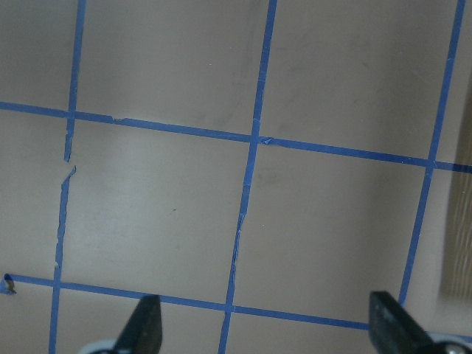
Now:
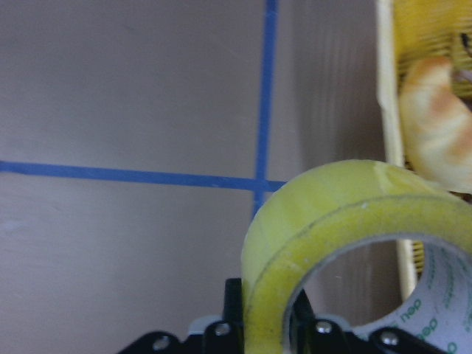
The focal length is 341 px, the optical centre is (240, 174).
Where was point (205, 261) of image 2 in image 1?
[397, 217]
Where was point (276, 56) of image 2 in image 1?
[456, 89]
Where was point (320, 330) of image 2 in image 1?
on the gripper
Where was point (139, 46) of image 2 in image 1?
[375, 79]
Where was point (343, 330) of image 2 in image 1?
on the gripper
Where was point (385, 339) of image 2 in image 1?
on the gripper
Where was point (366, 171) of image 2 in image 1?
out of view
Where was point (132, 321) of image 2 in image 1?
[344, 256]
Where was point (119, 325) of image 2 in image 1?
[335, 258]
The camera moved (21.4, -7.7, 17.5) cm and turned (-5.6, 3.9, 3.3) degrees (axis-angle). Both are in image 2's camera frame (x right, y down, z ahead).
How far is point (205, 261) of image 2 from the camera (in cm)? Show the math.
Same point in image 1: (397, 217)
Lens distortion: small
With the camera's turn undone = (397, 217) rotated by (5.6, -3.9, -3.3) degrees = (370, 175)
Shift in x = 370 - 205 = 165 px
Pixels from centre = 370 - 240 = 130 px
Depth = (focal length * move right - pixels from centre * move ahead) / shift = (341 * 21.4 - 130 * 17.5) / 165 = (7297.4 - 2275) / 165 = 5022.4 / 165 = 30.4 cm
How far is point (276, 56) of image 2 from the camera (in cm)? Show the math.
Same point in image 1: (456, 89)
Lens distortion: small
With the camera's turn undone = (456, 89) rotated by (5.6, -3.9, -3.3) degrees = (425, 45)
Shift in x = 425 - 276 = 149 px
Pixels from centre = 425 - 240 = 185 px
Depth = (focal length * move right - pixels from centre * move ahead) / shift = (341 * 21.4 - 185 * 17.5) / 149 = (7297.4 - 3237.5) / 149 = 4059.9 / 149 = 27.2 cm
